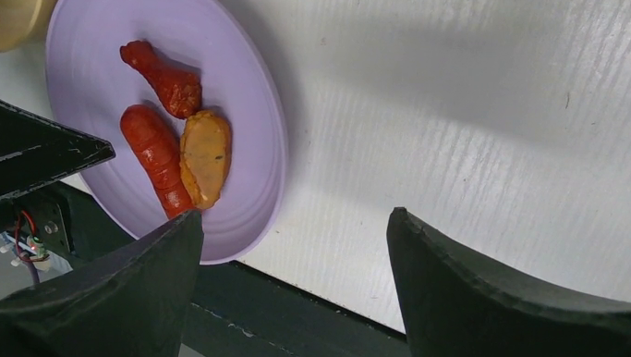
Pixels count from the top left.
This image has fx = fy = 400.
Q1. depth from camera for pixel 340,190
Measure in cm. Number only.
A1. 24.3

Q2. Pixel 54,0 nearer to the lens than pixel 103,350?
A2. No.

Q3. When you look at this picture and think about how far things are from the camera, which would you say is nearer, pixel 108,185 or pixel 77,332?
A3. pixel 77,332

